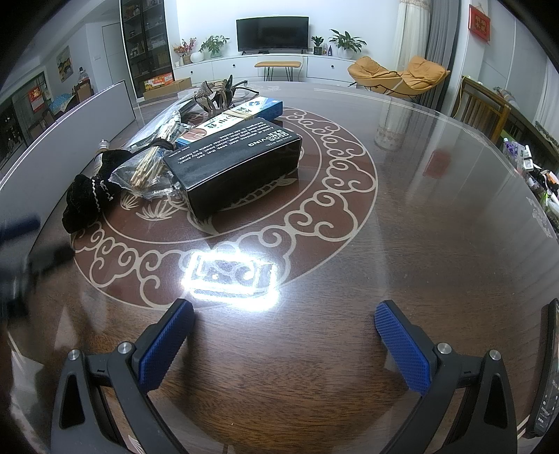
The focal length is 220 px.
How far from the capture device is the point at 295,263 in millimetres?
129

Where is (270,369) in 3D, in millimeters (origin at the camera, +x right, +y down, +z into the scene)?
(-6, 64, 93)

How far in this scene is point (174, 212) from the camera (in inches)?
6.11

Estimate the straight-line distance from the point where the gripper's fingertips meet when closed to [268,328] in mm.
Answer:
26

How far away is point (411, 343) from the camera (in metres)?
0.068

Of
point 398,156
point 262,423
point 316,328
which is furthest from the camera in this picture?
point 398,156

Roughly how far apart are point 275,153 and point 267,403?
0.520 ft

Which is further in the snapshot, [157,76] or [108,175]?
[157,76]

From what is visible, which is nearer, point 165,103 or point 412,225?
point 412,225

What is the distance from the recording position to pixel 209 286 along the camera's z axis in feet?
0.391

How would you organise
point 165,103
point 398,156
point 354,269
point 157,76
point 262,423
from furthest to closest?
1. point 157,76
2. point 165,103
3. point 398,156
4. point 354,269
5. point 262,423

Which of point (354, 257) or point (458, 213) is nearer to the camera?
point (354, 257)

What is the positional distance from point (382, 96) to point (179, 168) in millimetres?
489

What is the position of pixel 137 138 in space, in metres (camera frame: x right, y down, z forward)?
(-0.197, -0.139, 0.220)

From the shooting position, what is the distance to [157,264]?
127 mm

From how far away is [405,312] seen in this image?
0.354 feet

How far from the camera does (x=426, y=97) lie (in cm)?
158.6

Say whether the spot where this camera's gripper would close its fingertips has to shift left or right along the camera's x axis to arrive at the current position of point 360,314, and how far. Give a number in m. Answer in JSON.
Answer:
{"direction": "right", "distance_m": 0.042}

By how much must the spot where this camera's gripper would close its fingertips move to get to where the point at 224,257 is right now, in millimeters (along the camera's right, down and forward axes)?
(-37, -26, 2)

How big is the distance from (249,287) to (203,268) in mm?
32

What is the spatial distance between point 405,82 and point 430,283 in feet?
6.266

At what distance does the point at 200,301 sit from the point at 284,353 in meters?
0.055

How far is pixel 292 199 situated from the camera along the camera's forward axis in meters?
0.161

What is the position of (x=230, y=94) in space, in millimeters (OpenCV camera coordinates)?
(-66, -185, 222)

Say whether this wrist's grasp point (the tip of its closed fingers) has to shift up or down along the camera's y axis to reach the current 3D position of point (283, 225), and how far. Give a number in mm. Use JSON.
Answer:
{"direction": "up", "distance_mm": 47}

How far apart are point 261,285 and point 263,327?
2.4 centimetres

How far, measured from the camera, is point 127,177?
0.142m
